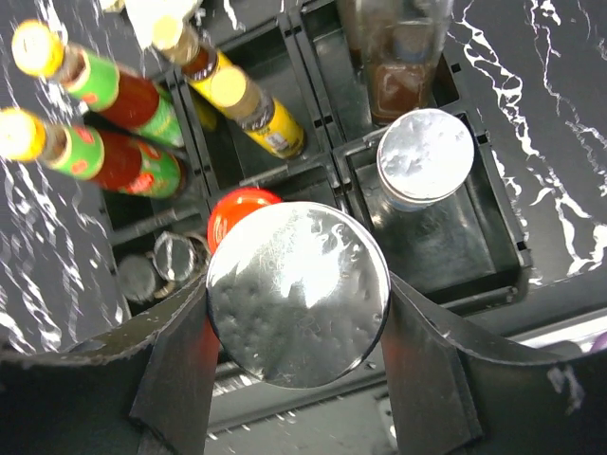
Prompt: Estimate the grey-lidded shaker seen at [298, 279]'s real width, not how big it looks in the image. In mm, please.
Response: 56 mm

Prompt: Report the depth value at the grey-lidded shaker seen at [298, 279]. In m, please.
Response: 0.11 m

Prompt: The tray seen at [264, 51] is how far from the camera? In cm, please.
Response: 40 cm

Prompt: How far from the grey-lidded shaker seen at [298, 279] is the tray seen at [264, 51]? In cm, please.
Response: 36 cm

